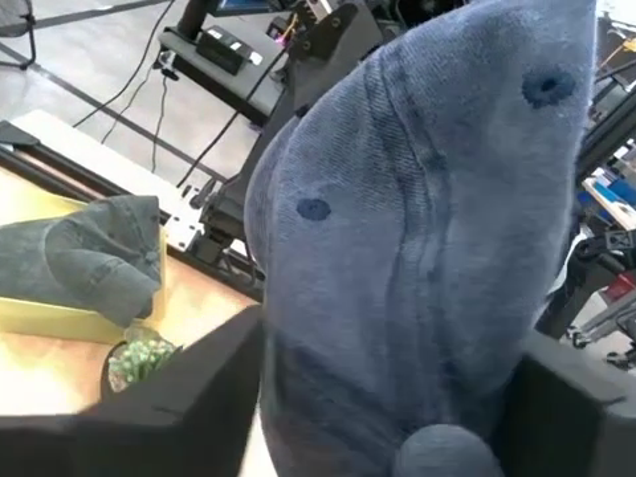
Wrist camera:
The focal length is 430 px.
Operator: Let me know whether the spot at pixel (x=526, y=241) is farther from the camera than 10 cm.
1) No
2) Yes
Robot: 1) No
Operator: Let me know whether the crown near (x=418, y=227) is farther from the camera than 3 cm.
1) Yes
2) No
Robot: 1) Yes
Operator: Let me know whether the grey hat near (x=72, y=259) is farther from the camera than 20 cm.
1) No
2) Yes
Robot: 2) Yes
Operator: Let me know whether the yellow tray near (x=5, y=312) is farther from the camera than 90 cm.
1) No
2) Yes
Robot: 1) No
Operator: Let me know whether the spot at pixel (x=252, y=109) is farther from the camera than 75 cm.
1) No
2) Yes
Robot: 2) Yes
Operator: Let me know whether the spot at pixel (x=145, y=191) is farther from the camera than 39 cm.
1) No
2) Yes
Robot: 2) Yes
